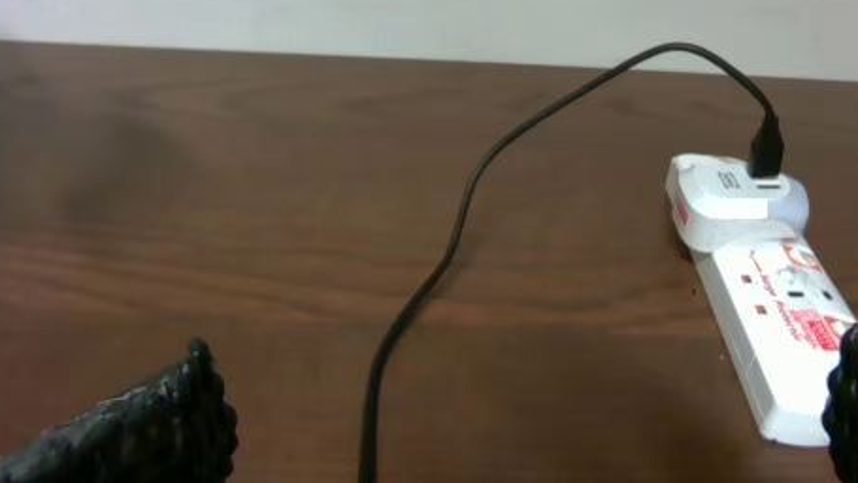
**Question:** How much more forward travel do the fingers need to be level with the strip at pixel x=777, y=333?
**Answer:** 15.8 cm

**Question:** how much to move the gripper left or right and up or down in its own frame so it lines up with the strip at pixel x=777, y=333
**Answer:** 12.0 cm right, 10.7 cm down

